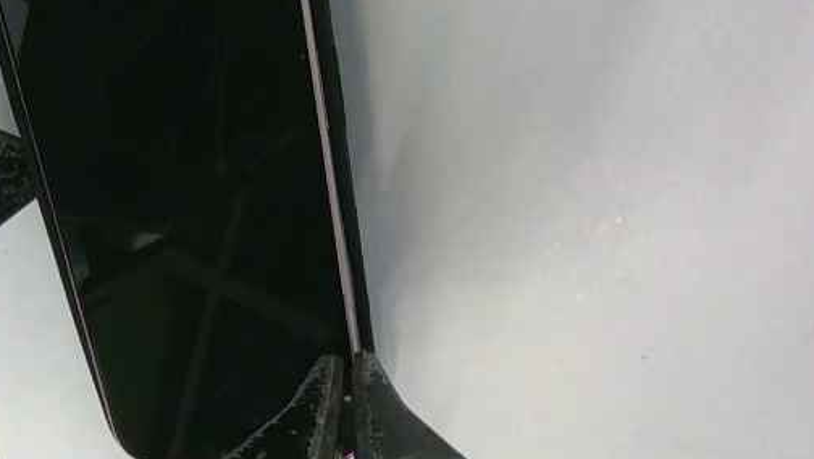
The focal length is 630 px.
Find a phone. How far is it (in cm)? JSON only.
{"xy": [162, 34], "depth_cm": 13.4}
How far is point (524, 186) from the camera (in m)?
0.146
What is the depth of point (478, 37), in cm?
13.7
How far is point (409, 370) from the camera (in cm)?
16.6
